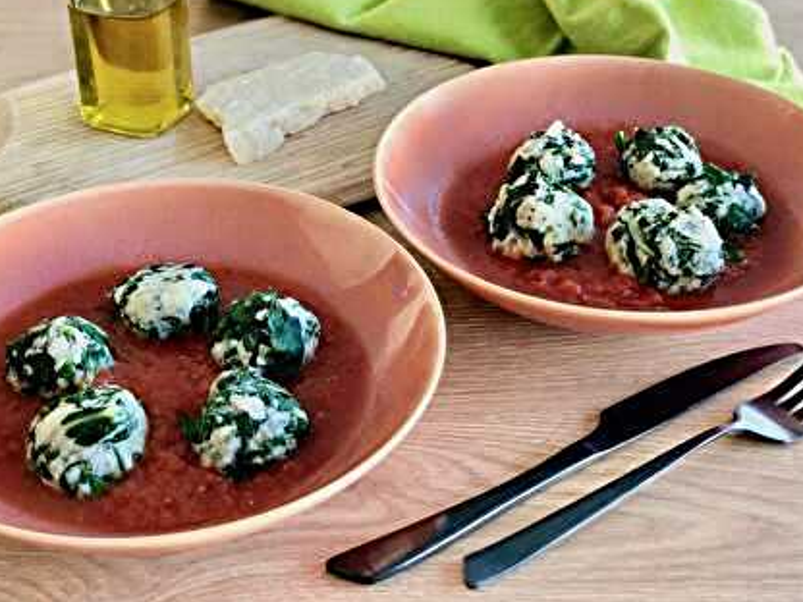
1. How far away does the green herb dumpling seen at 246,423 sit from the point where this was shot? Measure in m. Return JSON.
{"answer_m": 0.664}
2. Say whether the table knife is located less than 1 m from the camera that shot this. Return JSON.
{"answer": true}
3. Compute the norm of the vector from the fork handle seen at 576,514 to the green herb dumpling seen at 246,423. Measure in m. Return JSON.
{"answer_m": 0.124}
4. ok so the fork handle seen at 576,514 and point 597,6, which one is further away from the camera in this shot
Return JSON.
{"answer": "point 597,6"}
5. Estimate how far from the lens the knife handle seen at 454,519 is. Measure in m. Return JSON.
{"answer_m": 0.674}
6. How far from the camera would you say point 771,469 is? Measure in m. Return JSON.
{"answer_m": 0.706}
